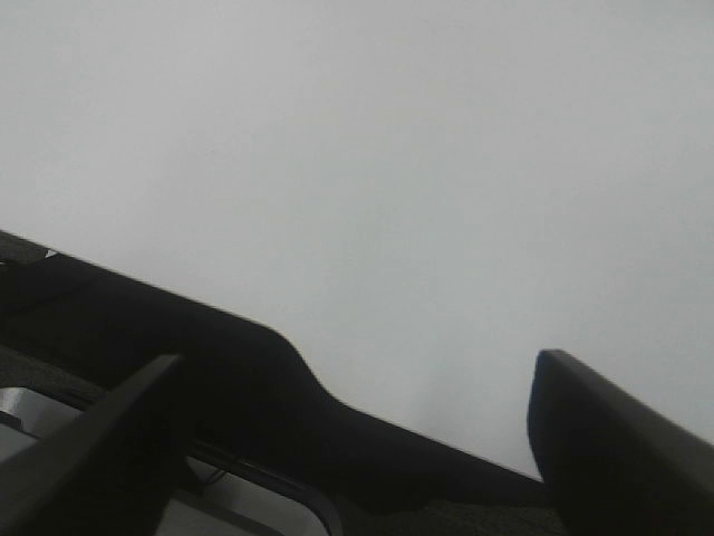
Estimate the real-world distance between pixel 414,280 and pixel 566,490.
around 21.0 cm
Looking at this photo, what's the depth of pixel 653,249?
around 30.6 cm
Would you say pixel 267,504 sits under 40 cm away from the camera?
no
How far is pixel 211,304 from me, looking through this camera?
around 32.0 cm
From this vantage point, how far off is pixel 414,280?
around 31.2 cm
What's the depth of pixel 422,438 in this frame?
around 29.0 cm
